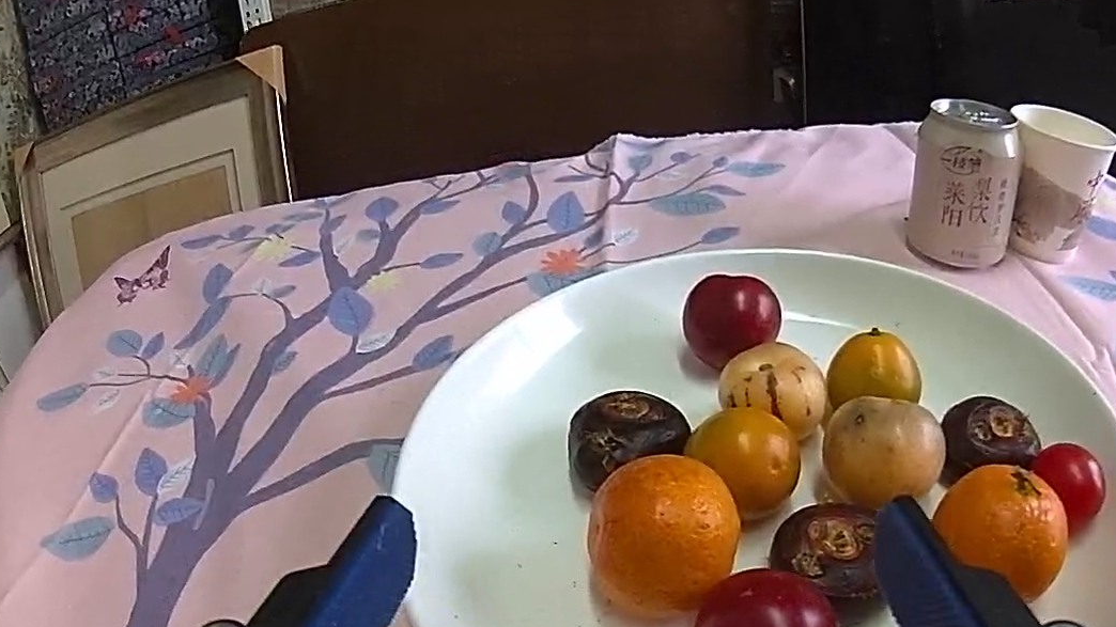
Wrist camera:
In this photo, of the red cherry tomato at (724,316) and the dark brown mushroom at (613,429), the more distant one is the red cherry tomato.
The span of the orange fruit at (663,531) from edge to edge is forty-one millimetres.
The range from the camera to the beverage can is three hundred twenty-one millimetres.
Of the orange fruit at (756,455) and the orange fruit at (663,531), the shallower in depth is the orange fruit at (663,531).
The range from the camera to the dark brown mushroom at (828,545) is one hundred seventy-six millimetres.
